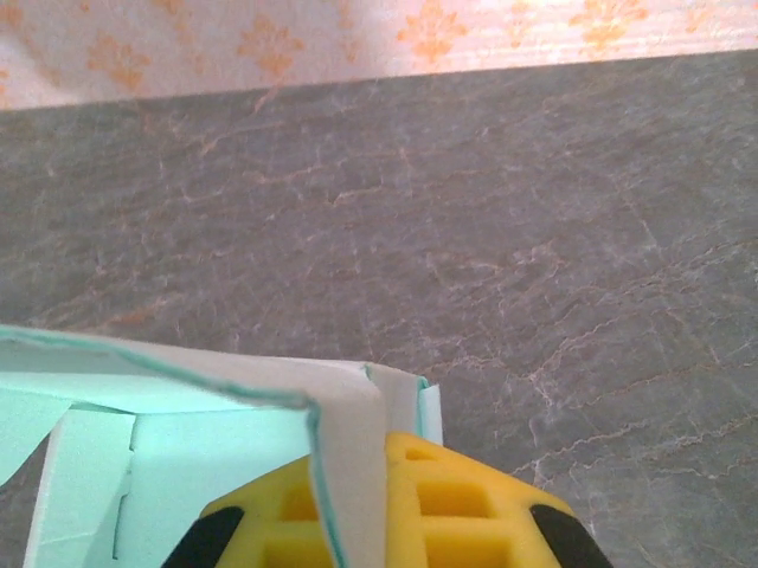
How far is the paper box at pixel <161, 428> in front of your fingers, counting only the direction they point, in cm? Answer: 9
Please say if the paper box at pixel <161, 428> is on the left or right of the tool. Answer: left
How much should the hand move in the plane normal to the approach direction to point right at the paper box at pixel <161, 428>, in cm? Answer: left by 10 / down by 8
